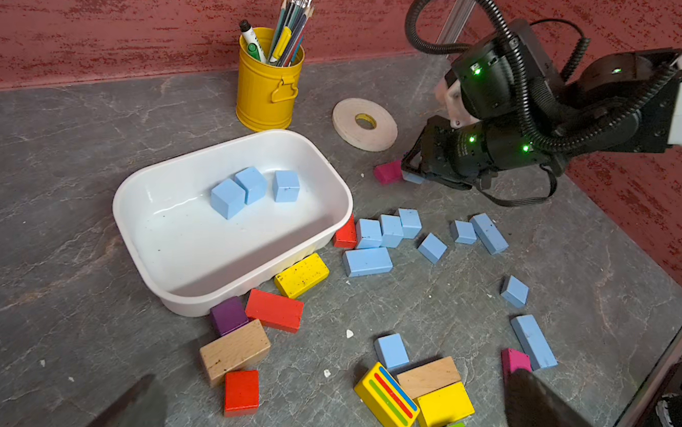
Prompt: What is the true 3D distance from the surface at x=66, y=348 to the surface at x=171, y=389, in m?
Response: Around 0.101m.

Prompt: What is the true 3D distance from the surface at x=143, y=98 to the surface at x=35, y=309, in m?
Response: Around 0.309m.

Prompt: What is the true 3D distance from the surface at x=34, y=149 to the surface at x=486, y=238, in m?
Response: Around 0.623m.

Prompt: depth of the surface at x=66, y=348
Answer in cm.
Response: It's roughly 31.9cm from the lens.

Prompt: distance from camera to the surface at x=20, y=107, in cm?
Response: I'd estimate 44.1cm.

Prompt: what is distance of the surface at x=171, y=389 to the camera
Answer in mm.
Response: I'd estimate 326mm.

